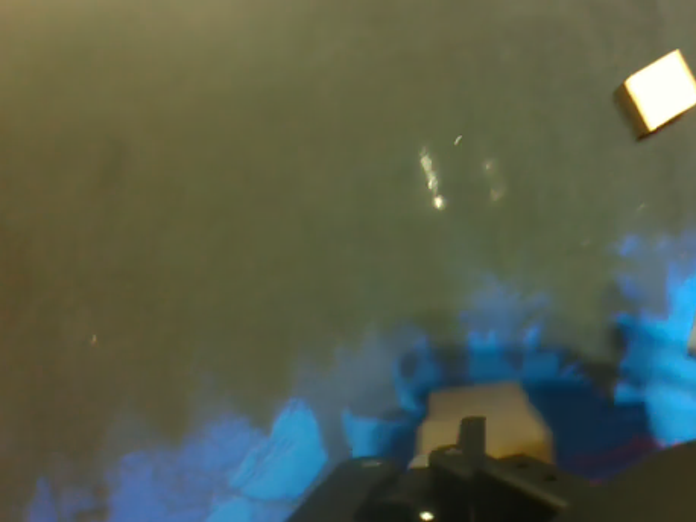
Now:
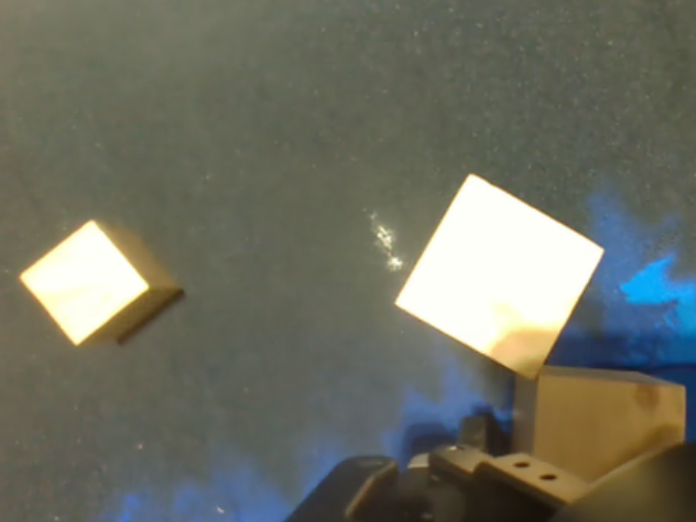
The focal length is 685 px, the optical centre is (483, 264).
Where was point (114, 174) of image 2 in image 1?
[648, 33]
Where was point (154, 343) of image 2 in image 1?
[658, 145]
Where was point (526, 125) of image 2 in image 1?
out of view
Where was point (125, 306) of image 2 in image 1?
[681, 111]
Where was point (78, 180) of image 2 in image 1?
[626, 33]
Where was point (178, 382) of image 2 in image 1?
[669, 172]
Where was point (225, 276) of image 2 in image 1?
out of view
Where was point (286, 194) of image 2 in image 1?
out of view
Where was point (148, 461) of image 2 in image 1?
[644, 218]
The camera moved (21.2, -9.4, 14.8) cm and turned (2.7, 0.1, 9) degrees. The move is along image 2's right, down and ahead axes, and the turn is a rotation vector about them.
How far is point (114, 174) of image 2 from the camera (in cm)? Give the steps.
In image 1: (648, 33)
Lens distortion: small
With the camera's turn undone = (648, 33) rotated by (-2.7, -0.1, -9) degrees = (609, 46)
Parallax in x = 609 − 114 = 495 px
Pixels from centre = 609 − 483 = 126 px
Depth = (focal length × move right − pixels from centre × move ahead) / parallax = (685 × 21.2 − 126 × 14.8) / 495 = (14522 − 1864.8) / 495 = 12657.2 / 495 = 25.6 cm
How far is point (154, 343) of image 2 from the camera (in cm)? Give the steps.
In image 1: (658, 145)
Lens distortion: small
With the camera's turn undone = (658, 145) rotated by (-2.7, -0.1, -9) degrees = (637, 152)
Parallax in x = 637 − 154 = 483 px
Pixels from centre = 637 − 483 = 154 px
Depth = (focal length × move right − pixels from centre × move ahead) / parallax = (685 × 21.2 − 154 × 14.8) / 483 = (14522 − 2279.2) / 483 = 12242.8 / 483 = 25.3 cm
